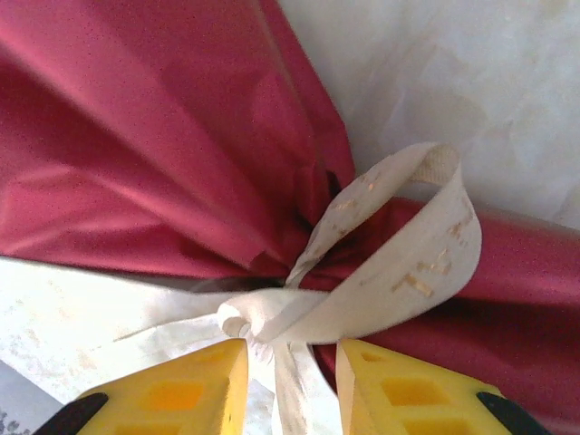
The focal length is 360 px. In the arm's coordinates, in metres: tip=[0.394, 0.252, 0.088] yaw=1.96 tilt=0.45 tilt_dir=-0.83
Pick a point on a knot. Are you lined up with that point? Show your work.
Knot: at (246, 318)
Going straight down, the gripper lands at: (303, 334)
Error right in the picture ≈ -0.023 m
Error up in the picture ≈ -0.012 m, ignoring height (the point only appears above the landing spot because of the viewpoint)
Picture right, in the arm's axes = (cos(yaw), sin(yaw)) = (cos(1.96), sin(1.96)) = (-0.379, 0.925)
Picture up, in the arm's axes = (-sin(yaw), cos(yaw)) = (-0.925, -0.379)
Move = error right × picture right + error up × picture up = -0.023 × (-0.379, 0.925) + (-0.012) × (-0.925, -0.379) = (0.020, -0.017) m
Target = tip + move = (0.394, 0.252) + (0.020, -0.017) = (0.414, 0.235) m
Length of the move = √(0.020² + (-0.017)²) = 0.026 m
Lined up (within 0.02 m)? 0.026 ≥ 0.02, so no
